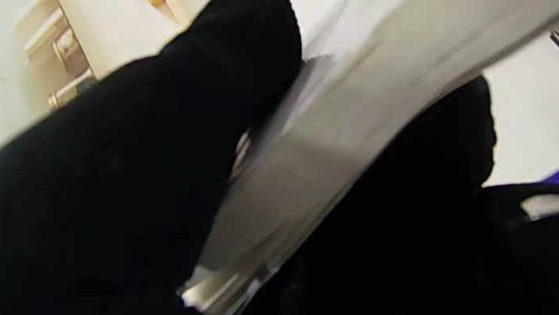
camera-nearest of pixel (524,122) and pixel (53,25): Pixel (524,122)
sensor-to-pixel (312,10) distance: 64.7 cm
pixel (498,111) depth: 51.3 cm
pixel (53,59) camera range: 87.6 cm
camera range to pixel (48,22): 89.9 cm
